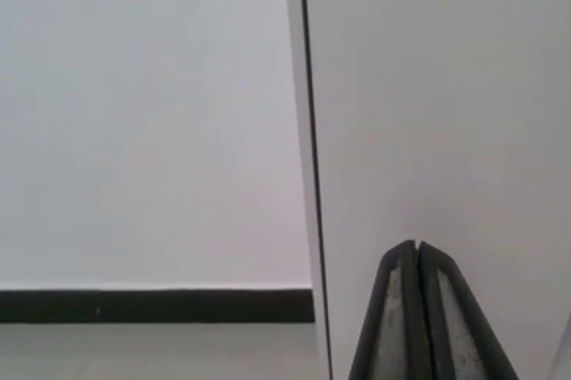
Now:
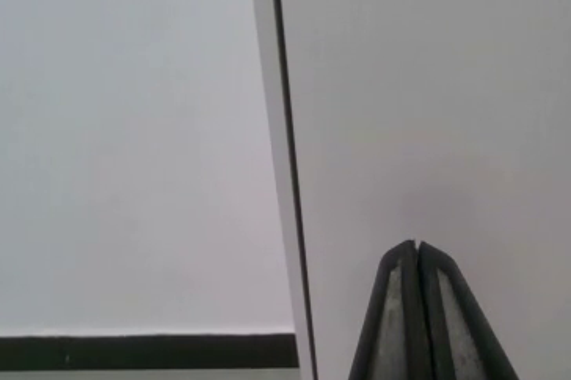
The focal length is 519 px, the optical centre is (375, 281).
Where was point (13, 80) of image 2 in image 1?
[67, 52]
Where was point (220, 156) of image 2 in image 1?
[244, 121]
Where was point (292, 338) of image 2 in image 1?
[309, 295]
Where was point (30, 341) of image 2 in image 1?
[67, 294]
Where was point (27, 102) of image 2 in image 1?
[78, 72]
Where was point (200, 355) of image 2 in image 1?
[219, 308]
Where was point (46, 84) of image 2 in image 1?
[95, 55]
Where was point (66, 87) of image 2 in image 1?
[113, 58]
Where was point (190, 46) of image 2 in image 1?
[221, 22]
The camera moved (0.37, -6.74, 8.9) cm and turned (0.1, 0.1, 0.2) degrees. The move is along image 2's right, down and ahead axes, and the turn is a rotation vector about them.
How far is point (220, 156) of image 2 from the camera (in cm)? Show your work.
Same point in image 1: (244, 121)
Lens distortion: small
Corrected for the turn = (244, 121) rotated by (-0.1, -0.1, -0.2) degrees = (243, 122)
Parallax in y = 122 - 156 = -34 px
Pixels from centre = 122 - 281 = -159 px
Depth = (focal length * move down - pixels from centre * move ahead) / parallax = (519 * (-6.74) - (-159) * 8.9) / (-34) = (-3498.06 - (-1415.1)) / (-34) = -2082.96 / (-34) = 61.3 cm
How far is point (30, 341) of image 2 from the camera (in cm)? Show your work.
Same point in image 1: (67, 294)
Lens distortion: small
Corrected for the turn = (67, 294) rotated by (-0.1, -0.1, -0.2) degrees = (66, 296)
Parallax in y = 296 - 341 = -45 px
Pixels from centre = 296 - 281 = 15 px
Depth = (focal length * move down - pixels from centre * move ahead) / parallax = (519 * (-6.74) - 15 * 8.9) / (-45) = (-3498.06 - 133.5) / (-45) = -3631.56 / (-45) = 80.7 cm
